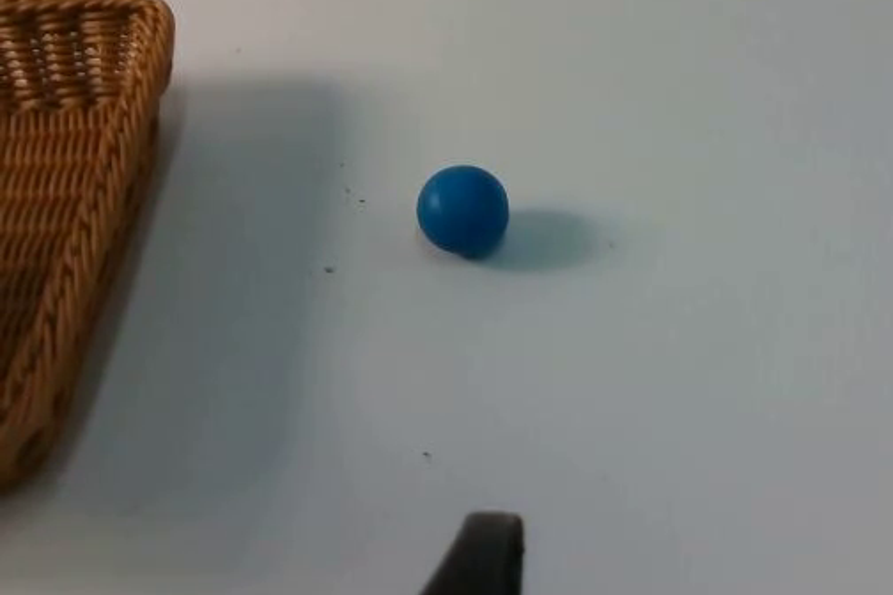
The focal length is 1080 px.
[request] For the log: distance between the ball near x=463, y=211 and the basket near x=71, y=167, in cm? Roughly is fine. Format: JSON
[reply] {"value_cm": 21}
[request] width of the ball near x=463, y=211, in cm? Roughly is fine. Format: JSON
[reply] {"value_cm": 4}
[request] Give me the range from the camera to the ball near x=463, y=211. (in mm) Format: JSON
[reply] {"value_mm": 493}
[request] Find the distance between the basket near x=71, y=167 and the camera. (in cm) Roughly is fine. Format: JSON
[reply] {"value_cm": 55}
